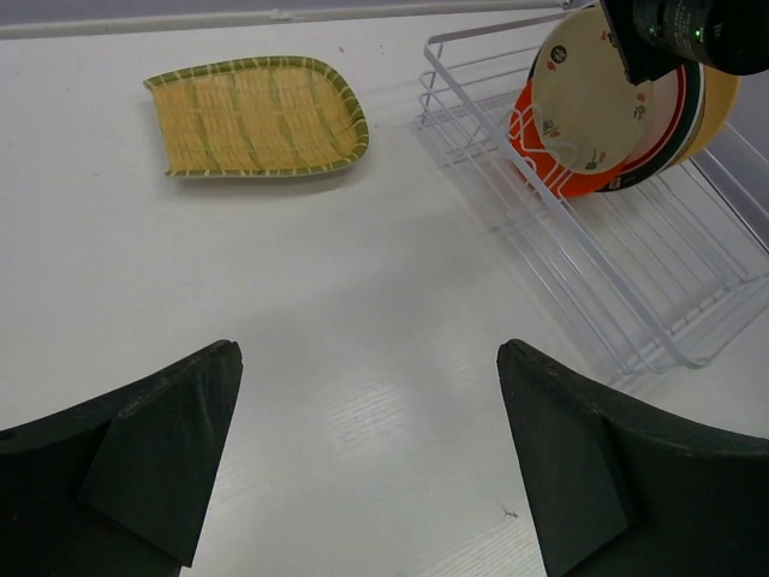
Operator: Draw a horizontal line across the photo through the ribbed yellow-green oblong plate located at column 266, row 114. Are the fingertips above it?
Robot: no
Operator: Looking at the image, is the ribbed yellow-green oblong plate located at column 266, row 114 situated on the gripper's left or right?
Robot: left
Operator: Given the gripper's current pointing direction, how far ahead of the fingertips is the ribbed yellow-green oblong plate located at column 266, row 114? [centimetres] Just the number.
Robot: 39.3
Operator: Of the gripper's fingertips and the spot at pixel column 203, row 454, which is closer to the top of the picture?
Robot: the gripper's fingertips
